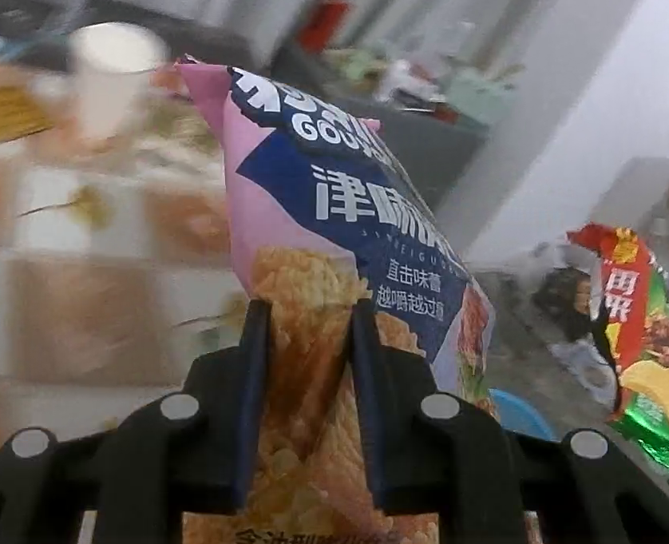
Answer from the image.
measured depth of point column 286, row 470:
104 mm
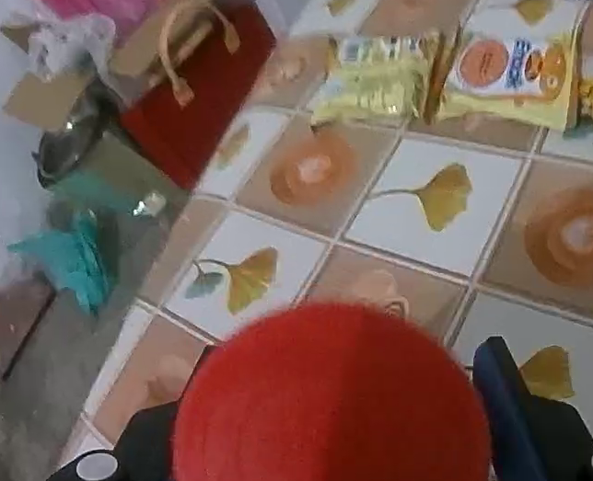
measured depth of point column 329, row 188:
402 mm
